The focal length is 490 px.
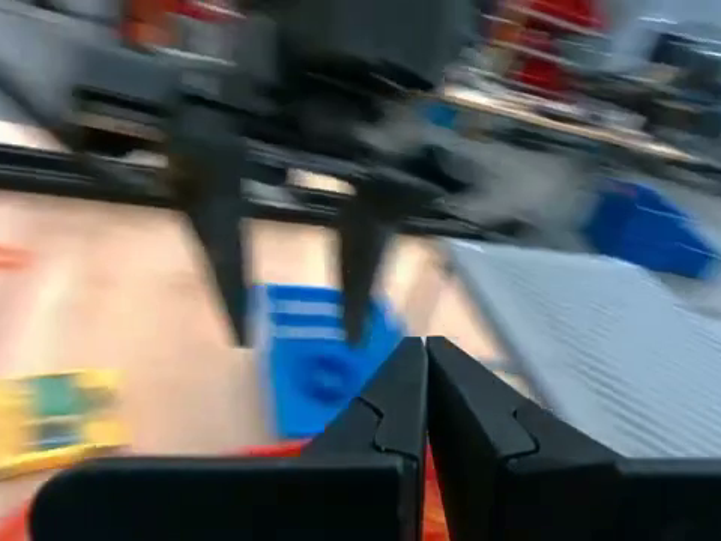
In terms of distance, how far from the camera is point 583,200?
310.2 cm

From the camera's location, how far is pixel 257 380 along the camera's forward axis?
1.313 feet

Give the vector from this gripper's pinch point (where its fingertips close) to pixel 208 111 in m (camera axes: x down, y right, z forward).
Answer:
(-0.075, -0.068, 0.066)

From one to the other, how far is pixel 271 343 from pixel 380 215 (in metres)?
0.237

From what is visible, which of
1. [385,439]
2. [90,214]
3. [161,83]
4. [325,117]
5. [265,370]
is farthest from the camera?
[90,214]

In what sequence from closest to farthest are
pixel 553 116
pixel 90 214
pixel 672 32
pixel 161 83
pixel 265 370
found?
pixel 161 83 < pixel 265 370 < pixel 90 214 < pixel 553 116 < pixel 672 32

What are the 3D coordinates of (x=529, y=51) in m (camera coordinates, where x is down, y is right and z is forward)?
(-1.590, 1.232, 3.499)

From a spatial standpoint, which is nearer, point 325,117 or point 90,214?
point 325,117

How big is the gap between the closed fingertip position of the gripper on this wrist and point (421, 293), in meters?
0.470

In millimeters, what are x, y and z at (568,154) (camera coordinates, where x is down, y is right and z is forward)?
(-1090, 1951, 4496)

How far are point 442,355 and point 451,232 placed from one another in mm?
626

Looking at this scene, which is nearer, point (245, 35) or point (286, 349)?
point (245, 35)

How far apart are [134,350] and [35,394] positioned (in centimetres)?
7.7

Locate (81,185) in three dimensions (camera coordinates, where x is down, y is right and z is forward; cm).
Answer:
(-9.4, -30.7, 54.5)

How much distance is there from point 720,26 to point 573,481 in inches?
197.40

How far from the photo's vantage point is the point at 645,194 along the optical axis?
2999 millimetres

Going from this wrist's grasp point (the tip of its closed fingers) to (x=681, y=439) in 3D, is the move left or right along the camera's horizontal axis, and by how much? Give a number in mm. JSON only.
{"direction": "right", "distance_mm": 166}

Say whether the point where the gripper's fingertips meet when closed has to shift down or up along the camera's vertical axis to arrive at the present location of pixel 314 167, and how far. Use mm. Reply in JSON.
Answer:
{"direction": "up", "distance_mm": 64}

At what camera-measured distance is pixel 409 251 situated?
655mm

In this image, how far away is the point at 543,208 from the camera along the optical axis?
3.386m

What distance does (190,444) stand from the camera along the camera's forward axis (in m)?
0.337

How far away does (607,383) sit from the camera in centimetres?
28.9

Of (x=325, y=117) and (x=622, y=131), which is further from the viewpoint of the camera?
(x=622, y=131)

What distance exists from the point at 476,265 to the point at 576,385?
0.397 ft

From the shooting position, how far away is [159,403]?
35.8 cm

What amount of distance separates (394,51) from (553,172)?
442.5 cm

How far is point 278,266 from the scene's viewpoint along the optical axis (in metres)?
0.545
